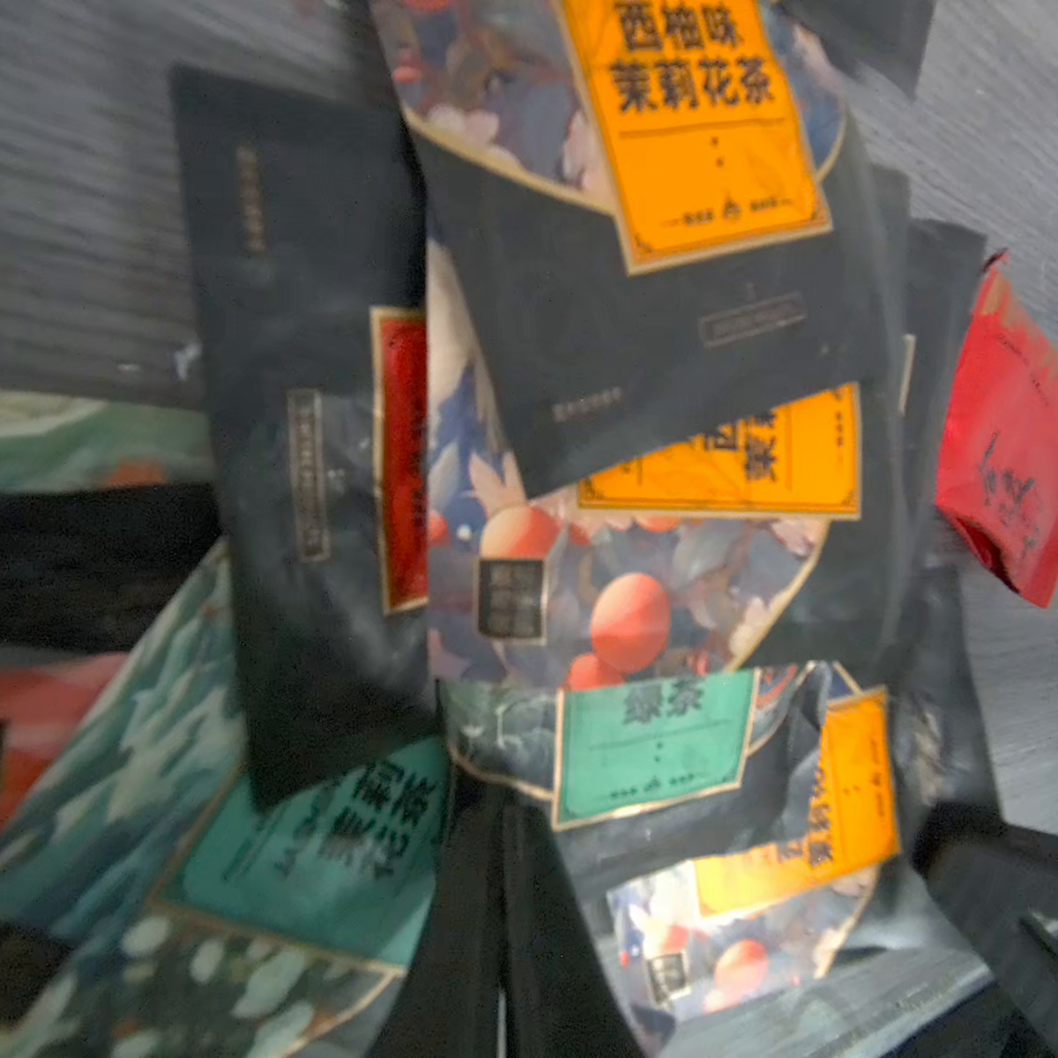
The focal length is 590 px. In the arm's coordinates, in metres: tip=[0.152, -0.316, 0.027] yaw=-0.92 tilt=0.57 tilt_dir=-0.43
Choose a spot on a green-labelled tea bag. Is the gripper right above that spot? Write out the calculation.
Green-labelled tea bag: at (651, 742)
Going straight down, the gripper lands at: (447, 796)
Error right in the image: about 0.023 m
Error up in the image: about 0.017 m
Image right, in the arm's axes = (cos(yaw), sin(yaw)) = (cos(-0.92), sin(-0.92)) = (0.606, -0.796)
Image up, in the arm's axes = (-sin(yaw), cos(yaw)) = (0.796, 0.606)
Move = error right * image right + error up * image up = 0.023 * (0.606, -0.796) + 0.017 * (0.796, 0.606) = (0.027, -0.008) m
Target = tip + move = (0.152, -0.316) + (0.027, -0.008) = (0.179, -0.324) m
Length of the move = sqrt(0.027^2 + (-0.008)^2) = 0.028 m
Lined up (within 0.02 m)? 0.028 >= 0.02, so no
